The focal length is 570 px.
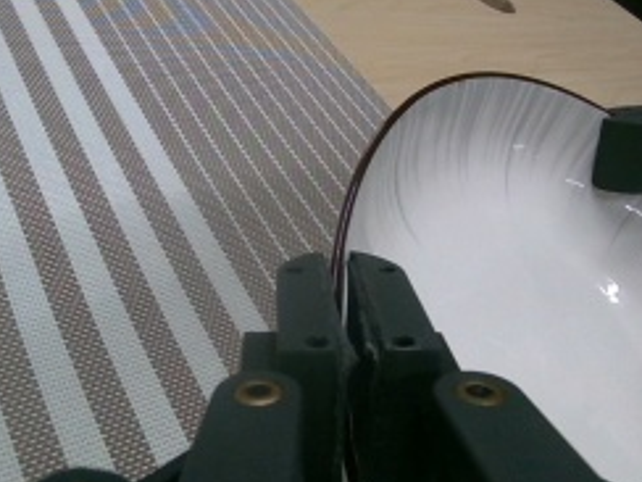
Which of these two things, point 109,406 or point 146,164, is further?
point 146,164

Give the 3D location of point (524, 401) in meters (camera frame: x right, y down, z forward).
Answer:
(0.025, 0.019, 0.070)

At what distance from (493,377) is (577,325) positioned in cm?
13.8

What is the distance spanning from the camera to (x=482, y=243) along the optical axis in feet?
0.617

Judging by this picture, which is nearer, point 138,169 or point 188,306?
point 188,306

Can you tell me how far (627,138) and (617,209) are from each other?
0.097 feet

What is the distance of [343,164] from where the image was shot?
29.3cm

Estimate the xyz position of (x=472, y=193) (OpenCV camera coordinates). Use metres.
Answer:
(0.047, -0.015, 0.185)

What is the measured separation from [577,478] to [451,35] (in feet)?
1.476

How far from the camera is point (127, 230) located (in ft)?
0.699

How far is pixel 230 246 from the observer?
0.227 meters

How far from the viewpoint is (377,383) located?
3.02 inches

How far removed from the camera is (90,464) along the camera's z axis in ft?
0.511

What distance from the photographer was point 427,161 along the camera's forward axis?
172 millimetres

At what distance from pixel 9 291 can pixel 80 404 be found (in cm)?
4.7

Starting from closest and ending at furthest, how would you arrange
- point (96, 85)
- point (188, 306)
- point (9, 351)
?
point (9, 351)
point (188, 306)
point (96, 85)

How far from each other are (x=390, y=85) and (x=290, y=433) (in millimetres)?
330

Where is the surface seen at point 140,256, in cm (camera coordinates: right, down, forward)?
(-6.7, 0.6, 20.7)

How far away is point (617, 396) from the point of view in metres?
0.190

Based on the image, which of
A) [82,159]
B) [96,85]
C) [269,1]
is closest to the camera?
[82,159]

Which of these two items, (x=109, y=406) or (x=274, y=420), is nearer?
(x=274, y=420)

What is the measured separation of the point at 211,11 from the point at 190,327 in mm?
228

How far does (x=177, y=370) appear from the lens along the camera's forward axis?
18.3 cm
